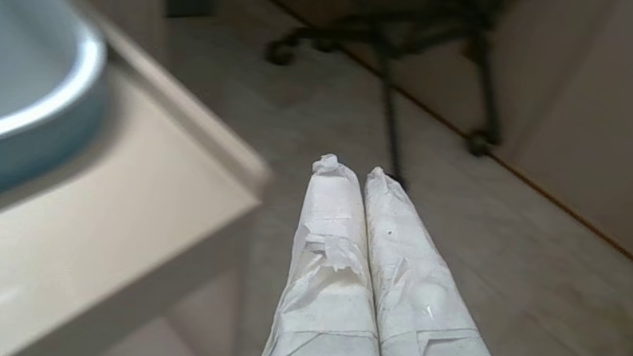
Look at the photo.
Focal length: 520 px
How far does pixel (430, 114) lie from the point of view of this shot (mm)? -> 2087 mm
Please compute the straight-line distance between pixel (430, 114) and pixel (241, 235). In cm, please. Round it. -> 173 cm
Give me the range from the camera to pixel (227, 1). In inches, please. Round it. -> 92 in
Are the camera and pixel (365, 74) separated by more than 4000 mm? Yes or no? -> No
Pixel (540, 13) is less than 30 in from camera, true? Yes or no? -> No
